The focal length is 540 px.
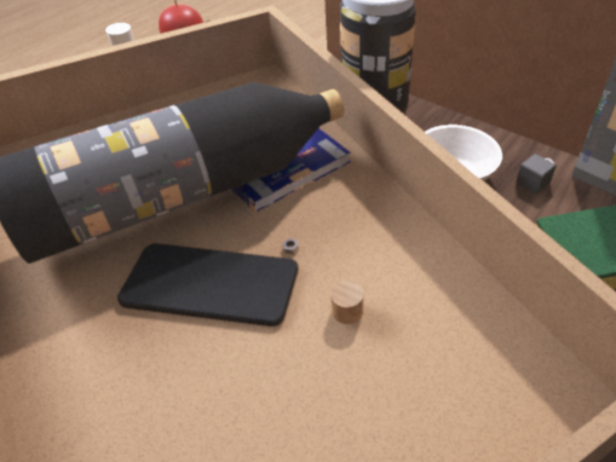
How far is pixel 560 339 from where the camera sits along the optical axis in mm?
409

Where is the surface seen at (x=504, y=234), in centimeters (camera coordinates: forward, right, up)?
(42.2, 15.9, -0.2)

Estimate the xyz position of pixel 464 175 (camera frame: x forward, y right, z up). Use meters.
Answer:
(0.445, 0.133, 0.047)

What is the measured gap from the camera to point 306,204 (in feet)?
1.764

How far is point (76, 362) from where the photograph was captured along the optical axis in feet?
1.428

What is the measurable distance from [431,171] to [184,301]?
242 mm

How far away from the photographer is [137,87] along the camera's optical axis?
26.09 inches

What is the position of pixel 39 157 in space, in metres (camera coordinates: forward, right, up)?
(0.443, -0.207, 0.057)

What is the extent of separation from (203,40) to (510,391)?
522 mm

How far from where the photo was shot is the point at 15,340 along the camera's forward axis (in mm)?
454

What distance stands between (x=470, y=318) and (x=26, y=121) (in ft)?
1.707

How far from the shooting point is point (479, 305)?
17.33 inches

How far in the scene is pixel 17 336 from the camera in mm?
456

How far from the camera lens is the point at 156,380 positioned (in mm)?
419

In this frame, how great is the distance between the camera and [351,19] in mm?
555
